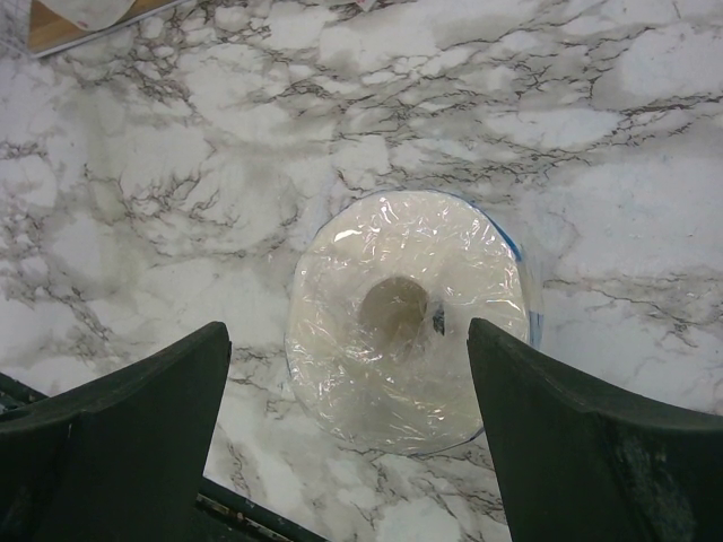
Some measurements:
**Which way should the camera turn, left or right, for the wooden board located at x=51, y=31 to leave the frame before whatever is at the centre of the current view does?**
right

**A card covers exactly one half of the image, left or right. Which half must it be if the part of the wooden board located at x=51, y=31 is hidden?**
left

